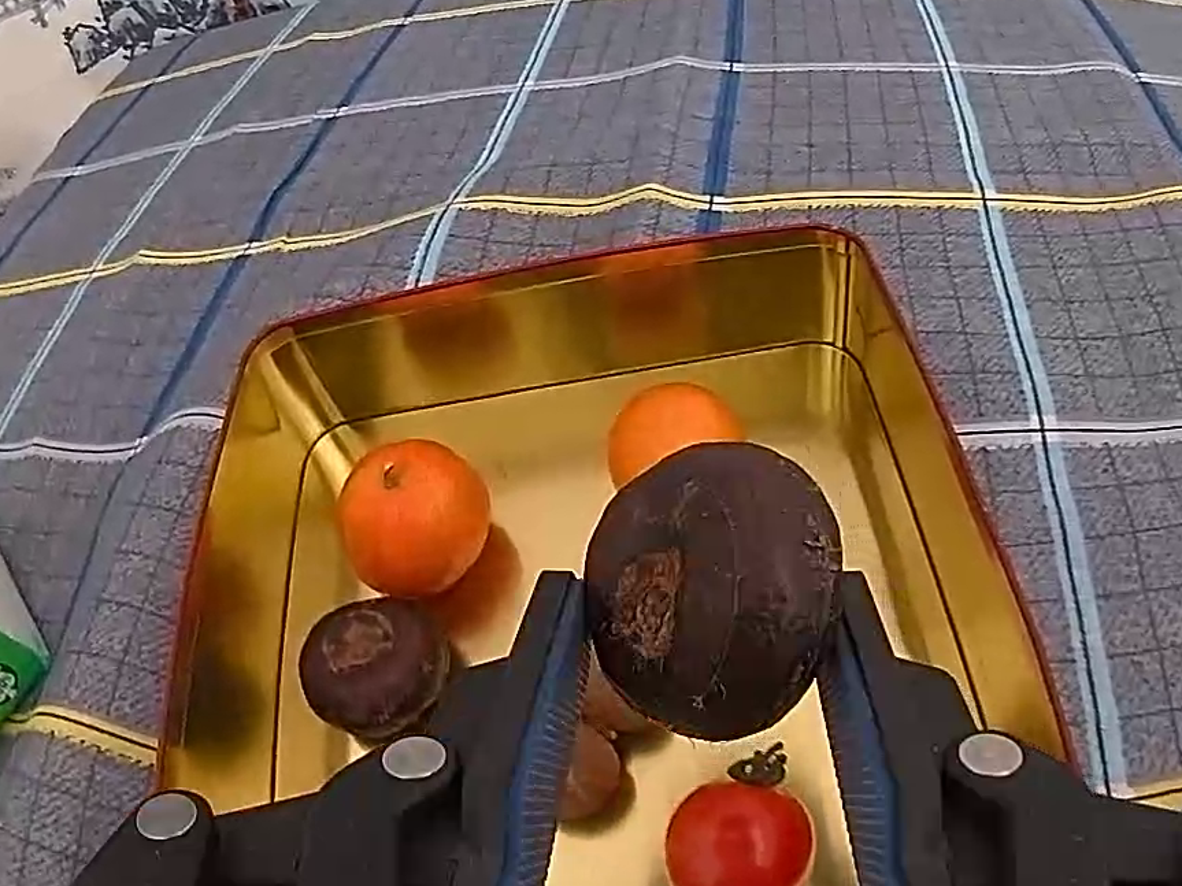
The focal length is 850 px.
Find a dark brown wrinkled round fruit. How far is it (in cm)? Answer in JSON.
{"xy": [370, 659], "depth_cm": 17.7}
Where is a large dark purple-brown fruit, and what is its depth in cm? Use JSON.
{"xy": [712, 560], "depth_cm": 9.8}
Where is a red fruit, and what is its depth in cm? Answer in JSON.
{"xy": [736, 838], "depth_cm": 14.3}
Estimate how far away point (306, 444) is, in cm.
23.3
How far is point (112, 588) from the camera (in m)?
0.195
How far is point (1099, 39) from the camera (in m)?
0.390
